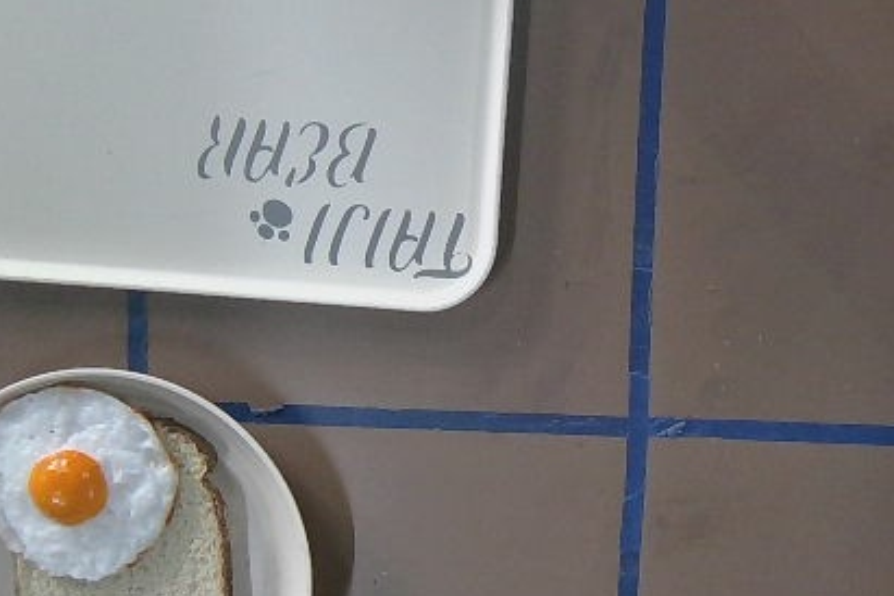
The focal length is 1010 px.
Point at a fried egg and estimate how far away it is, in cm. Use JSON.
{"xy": [77, 473], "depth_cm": 46.3}
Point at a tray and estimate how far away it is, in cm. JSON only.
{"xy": [203, 68], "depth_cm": 47.4}
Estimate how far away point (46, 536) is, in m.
0.473
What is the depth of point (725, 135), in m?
0.476
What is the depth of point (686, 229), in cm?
48.1
